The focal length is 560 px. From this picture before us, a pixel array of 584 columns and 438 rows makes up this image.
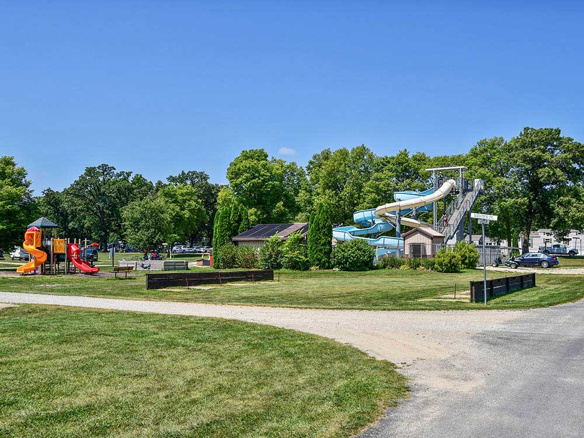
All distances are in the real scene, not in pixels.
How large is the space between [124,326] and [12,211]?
113 ft

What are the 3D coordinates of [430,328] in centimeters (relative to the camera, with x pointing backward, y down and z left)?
(-1285, 252, -320)

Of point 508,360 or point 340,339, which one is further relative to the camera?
point 340,339

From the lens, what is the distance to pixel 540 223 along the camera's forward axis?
190 ft

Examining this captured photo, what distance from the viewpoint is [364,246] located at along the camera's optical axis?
3969 centimetres

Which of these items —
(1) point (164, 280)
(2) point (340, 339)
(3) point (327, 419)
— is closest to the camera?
(3) point (327, 419)

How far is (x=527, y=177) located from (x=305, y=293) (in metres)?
43.2

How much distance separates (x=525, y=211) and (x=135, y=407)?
188 feet

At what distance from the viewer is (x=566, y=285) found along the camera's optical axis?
83.0 ft

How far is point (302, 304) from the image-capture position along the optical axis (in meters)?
18.5

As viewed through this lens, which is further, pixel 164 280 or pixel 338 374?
pixel 164 280

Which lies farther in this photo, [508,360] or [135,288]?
[135,288]

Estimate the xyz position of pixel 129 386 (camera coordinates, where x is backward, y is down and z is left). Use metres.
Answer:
(-7.67, 2.30, 2.23)

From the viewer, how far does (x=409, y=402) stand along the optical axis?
7074 millimetres

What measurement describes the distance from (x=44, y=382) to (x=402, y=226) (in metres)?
53.5

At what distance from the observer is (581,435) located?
19.1 feet

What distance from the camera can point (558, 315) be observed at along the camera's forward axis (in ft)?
49.1

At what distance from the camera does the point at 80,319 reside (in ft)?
46.2

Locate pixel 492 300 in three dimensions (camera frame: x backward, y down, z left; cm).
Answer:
(-1859, 272, -669)

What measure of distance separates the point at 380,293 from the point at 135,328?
11.9 metres

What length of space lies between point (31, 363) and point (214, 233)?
3976 cm

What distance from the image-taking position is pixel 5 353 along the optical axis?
384 inches

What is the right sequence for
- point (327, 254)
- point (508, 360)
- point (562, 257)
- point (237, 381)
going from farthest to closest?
point (562, 257) → point (327, 254) → point (508, 360) → point (237, 381)
